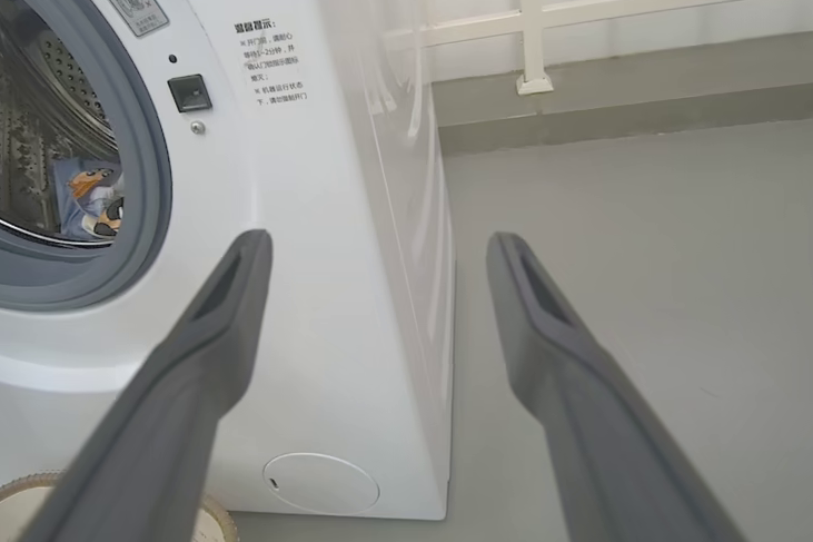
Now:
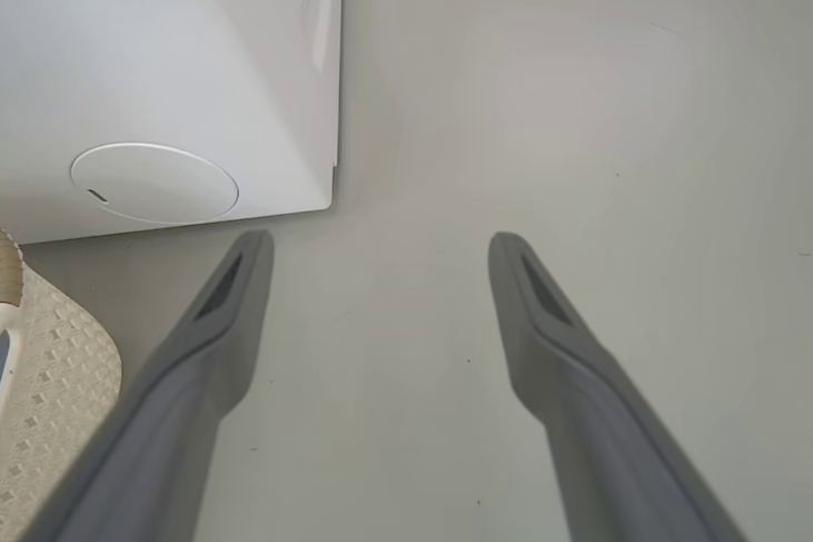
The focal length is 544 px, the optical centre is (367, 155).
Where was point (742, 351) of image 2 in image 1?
out of view
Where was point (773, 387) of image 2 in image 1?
out of view
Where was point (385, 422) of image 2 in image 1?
out of view
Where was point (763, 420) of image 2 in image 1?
out of view
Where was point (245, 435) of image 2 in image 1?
out of view
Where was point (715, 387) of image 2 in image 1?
out of view
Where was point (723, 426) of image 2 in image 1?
out of view
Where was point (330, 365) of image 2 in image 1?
out of view
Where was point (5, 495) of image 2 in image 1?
out of view
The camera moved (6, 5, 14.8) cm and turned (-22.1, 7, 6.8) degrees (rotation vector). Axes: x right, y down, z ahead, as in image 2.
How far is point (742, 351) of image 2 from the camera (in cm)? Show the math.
In image 1: out of view, so can't triangulate
Estimated depth: about 31.5 cm
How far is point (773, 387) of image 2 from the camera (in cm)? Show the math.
In image 1: out of view, so can't triangulate
Estimated depth: about 30.6 cm
